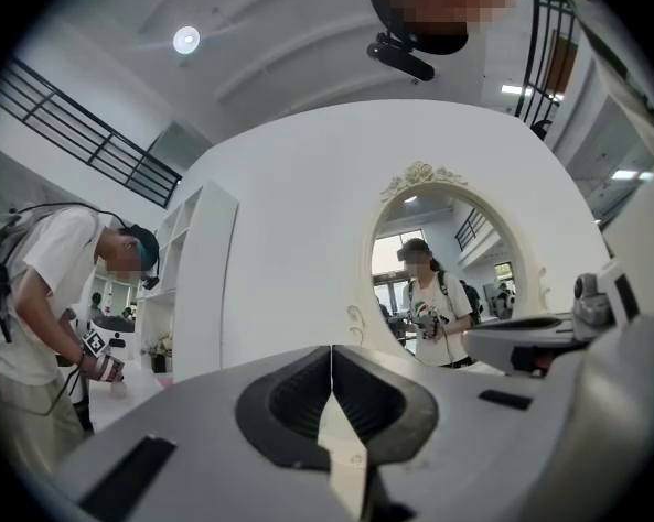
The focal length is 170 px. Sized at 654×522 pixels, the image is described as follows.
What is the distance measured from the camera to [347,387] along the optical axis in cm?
8.5

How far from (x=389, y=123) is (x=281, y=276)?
92.1 centimetres

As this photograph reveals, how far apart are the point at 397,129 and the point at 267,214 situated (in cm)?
78.2

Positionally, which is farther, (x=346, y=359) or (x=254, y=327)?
(x=254, y=327)

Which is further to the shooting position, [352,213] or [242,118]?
[242,118]

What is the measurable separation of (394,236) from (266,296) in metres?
0.545

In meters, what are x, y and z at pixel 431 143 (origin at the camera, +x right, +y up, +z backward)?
(0.444, 0.501, -0.546)

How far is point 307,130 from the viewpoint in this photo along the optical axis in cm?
95.6

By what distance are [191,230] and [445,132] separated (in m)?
1.282

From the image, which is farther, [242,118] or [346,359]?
[242,118]

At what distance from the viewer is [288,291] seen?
616mm

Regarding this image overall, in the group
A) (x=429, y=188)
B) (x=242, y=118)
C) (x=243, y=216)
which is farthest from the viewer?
(x=242, y=118)

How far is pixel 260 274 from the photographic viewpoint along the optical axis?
0.706 metres

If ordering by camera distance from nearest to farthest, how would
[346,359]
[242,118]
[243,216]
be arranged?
[346,359] → [243,216] → [242,118]

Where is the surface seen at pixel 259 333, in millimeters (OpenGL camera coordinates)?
(-274, -295, -618)

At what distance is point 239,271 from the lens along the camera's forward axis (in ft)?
2.556

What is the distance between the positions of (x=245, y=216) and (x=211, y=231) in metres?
0.214

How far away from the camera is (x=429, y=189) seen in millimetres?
493

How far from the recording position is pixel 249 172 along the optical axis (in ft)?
3.531

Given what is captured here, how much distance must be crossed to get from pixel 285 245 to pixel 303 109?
4.669m

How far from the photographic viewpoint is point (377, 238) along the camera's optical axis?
0.526 metres

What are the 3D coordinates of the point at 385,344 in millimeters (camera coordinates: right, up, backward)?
(156, -224, -402)

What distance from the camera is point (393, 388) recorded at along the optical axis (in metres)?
0.057
